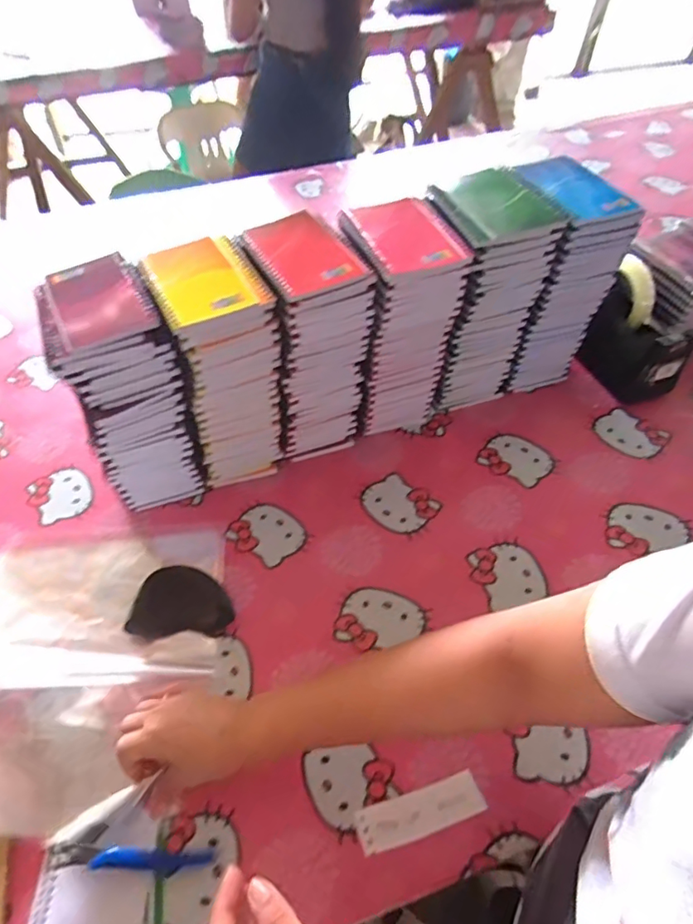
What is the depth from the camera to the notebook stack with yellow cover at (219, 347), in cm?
58.2
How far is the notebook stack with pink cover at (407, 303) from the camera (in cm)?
61.7
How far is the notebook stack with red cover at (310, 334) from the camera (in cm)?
60.4
